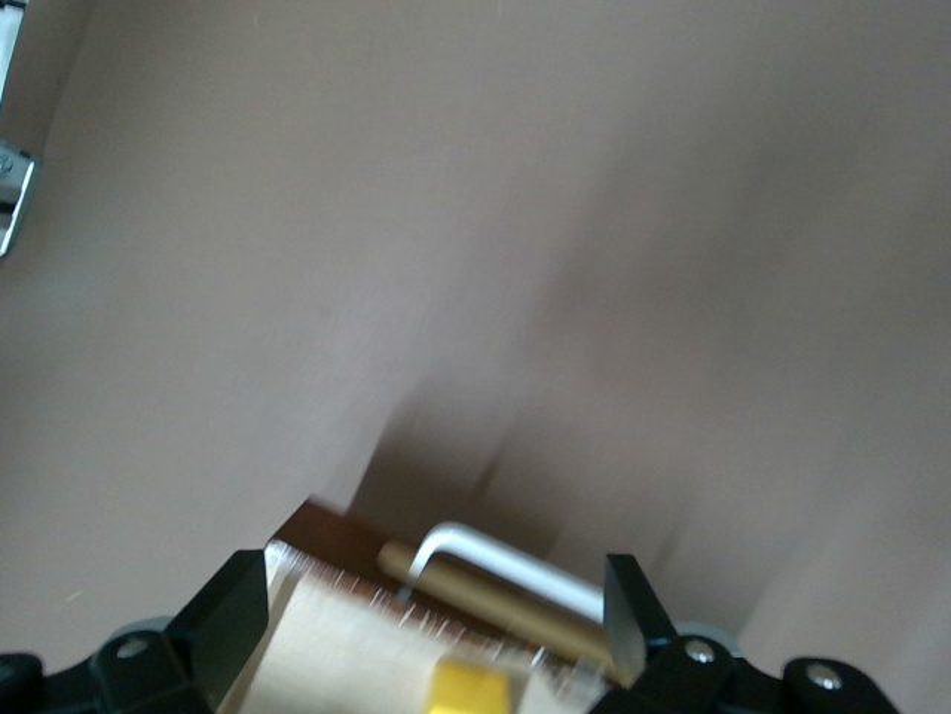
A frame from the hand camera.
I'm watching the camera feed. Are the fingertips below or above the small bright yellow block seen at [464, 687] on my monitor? In the image, the fingertips are above the small bright yellow block seen at [464, 687].
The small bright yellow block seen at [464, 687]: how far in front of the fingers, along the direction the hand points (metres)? 0.189 metres ahead.
